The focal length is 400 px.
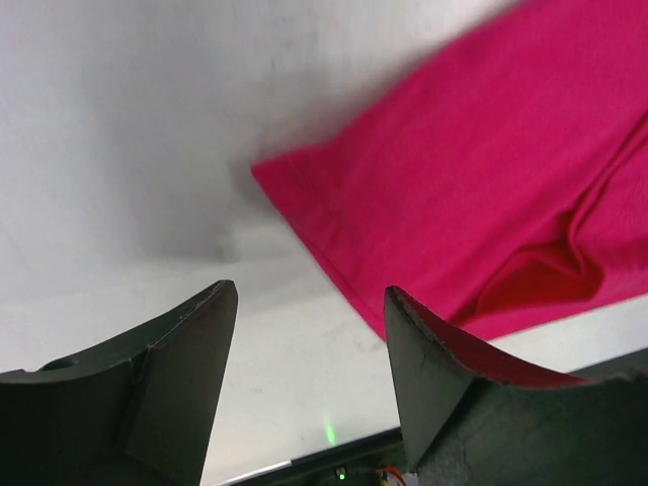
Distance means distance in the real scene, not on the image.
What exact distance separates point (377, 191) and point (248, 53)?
0.068 meters

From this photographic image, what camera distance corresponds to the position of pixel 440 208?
0.543ft

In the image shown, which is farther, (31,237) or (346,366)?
(346,366)

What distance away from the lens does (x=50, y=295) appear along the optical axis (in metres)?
0.147

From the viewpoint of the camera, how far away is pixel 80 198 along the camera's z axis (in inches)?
4.91

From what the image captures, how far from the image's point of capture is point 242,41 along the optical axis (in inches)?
4.18

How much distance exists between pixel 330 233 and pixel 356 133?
44mm

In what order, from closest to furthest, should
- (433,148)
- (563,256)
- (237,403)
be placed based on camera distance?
(433,148) < (563,256) < (237,403)

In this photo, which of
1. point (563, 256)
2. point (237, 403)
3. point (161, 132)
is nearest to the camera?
point (161, 132)

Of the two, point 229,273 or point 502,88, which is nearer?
point 502,88

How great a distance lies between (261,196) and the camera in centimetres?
14.2

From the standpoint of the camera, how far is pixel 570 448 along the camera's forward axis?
42 millimetres

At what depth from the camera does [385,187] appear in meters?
0.152

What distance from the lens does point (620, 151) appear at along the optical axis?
164 mm

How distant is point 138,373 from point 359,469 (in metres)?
0.319

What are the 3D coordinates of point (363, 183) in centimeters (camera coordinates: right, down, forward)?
(1.6, -2.4, 14.8)

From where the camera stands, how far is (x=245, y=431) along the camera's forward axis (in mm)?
267

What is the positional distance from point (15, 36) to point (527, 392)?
0.413ft

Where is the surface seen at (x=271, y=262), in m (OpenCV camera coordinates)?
(-0.021, 0.006, 0.165)

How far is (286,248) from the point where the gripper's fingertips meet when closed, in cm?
2.3

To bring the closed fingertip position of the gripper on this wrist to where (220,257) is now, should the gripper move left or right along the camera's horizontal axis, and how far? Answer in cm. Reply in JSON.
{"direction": "left", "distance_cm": 3.5}

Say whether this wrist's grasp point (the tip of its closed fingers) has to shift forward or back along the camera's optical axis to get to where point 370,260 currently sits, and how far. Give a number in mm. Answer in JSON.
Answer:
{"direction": "forward", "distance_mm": 29}

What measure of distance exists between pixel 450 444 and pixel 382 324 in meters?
0.142

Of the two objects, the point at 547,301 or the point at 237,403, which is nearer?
the point at 547,301

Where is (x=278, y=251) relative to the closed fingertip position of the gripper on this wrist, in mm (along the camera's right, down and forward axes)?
(-12, -15, 12)

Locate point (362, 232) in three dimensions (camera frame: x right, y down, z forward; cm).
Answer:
(1.7, -0.6, 16.5)
